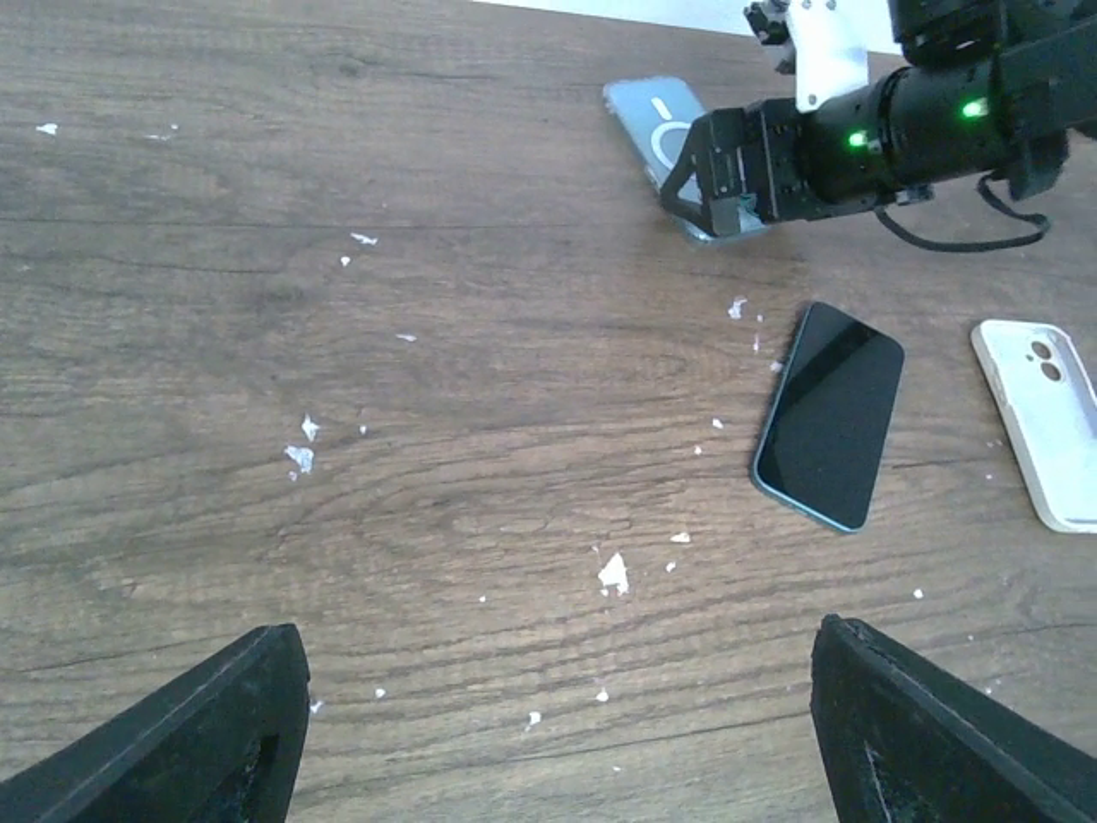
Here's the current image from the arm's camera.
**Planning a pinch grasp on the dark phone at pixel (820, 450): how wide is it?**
Roughly 71 mm

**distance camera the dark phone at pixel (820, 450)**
Roughly 391 mm

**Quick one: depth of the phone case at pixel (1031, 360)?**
Roughly 471 mm

